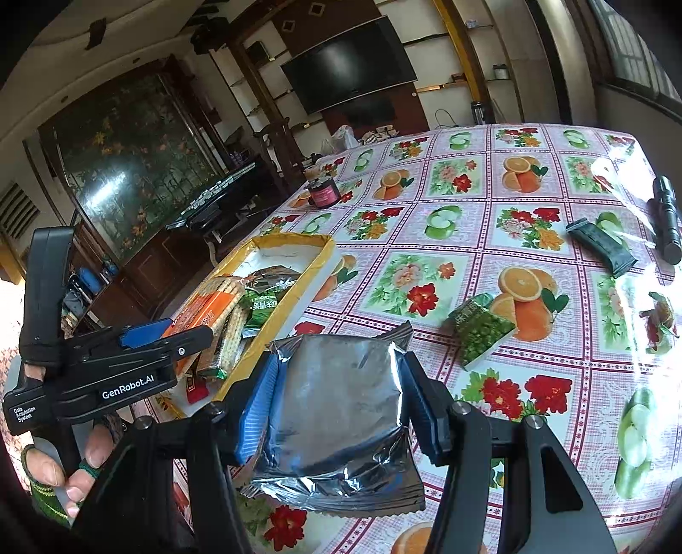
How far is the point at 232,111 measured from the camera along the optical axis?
2.67m

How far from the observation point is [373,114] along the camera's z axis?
2115mm

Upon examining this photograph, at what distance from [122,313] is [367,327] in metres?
2.94

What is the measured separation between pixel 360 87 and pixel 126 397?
2614 millimetres

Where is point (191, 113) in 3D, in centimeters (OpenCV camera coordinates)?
(-193.8, -231.8, 250.0)

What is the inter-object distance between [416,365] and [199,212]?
5.979 feet

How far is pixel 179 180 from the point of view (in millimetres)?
2576

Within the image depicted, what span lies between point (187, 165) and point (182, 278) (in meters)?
1.42

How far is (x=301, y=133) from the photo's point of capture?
2646 mm

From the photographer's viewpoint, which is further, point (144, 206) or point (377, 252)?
point (144, 206)

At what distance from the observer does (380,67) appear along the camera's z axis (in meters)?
1.64

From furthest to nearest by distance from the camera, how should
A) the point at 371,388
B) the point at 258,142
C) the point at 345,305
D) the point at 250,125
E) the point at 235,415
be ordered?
the point at 258,142 > the point at 250,125 > the point at 345,305 > the point at 371,388 > the point at 235,415

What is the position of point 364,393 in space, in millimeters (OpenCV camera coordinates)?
(11, 41, 98)

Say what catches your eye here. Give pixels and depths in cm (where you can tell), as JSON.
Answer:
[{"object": "dark green wrapped bar", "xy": [601, 247]}, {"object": "flat silver foil snack pouch", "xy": [341, 409], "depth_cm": 9.4}, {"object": "black flashlight", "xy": [667, 222]}, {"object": "green pea-print snack packet", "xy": [482, 333], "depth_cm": 17.4}]

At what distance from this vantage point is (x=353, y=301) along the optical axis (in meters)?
0.29

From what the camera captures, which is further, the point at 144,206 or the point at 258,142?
the point at 258,142

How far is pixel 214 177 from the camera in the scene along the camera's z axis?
295.6 centimetres

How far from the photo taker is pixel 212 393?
26.0cm
